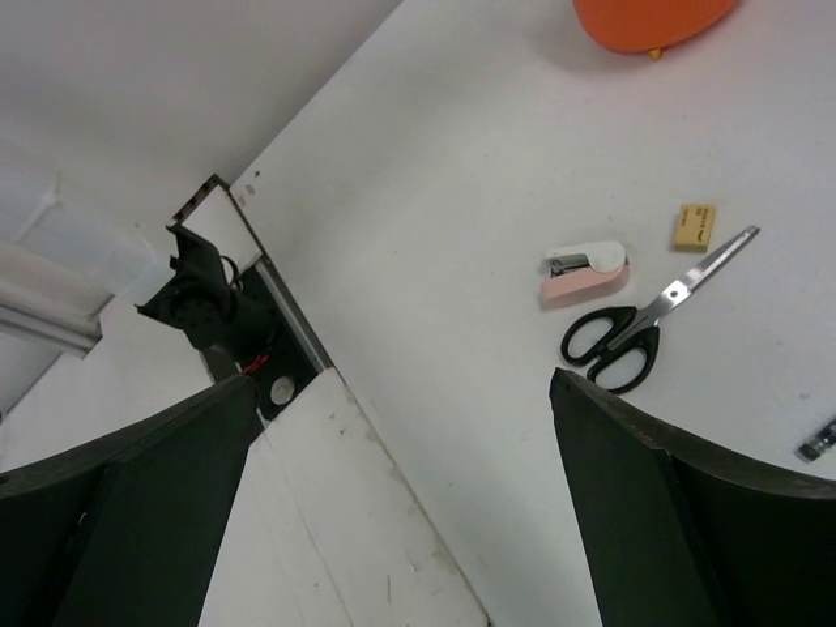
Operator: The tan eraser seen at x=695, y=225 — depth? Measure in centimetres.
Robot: 36.0 centimetres
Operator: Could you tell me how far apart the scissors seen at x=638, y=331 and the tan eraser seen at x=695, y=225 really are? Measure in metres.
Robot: 0.085 metres
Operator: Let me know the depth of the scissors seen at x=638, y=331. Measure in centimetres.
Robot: 35.8 centimetres
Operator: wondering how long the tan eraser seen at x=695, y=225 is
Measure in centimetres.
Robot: 3.6 centimetres
